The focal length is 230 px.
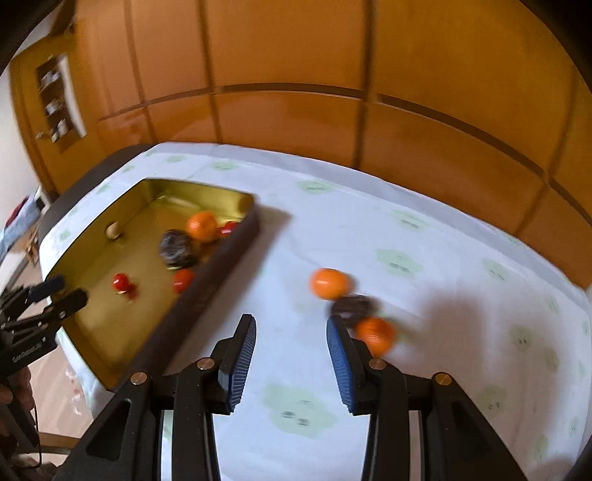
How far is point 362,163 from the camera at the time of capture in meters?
0.441

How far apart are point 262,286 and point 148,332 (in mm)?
149

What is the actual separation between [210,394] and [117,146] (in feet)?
4.512

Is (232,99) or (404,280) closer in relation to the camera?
(404,280)

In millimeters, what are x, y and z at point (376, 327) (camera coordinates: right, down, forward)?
(75, 78, 190)

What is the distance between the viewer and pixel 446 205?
372mm

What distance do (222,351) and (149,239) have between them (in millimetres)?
311

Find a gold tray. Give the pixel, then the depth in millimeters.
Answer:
[221,260], 234 millimeters

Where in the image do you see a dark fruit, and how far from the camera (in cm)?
(353,306), 20.5 cm

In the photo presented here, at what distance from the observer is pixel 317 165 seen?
0.449 m

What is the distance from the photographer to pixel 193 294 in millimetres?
198

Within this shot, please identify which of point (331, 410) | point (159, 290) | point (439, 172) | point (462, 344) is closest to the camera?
point (331, 410)

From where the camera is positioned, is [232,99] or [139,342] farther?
[232,99]

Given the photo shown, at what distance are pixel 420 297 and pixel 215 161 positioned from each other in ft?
1.581

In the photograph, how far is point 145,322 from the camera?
0.712 feet

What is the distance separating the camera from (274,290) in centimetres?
25.2

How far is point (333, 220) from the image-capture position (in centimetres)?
33.3

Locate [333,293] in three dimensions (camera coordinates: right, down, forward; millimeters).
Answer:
(38, 55, 229)

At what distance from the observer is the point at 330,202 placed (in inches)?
14.27
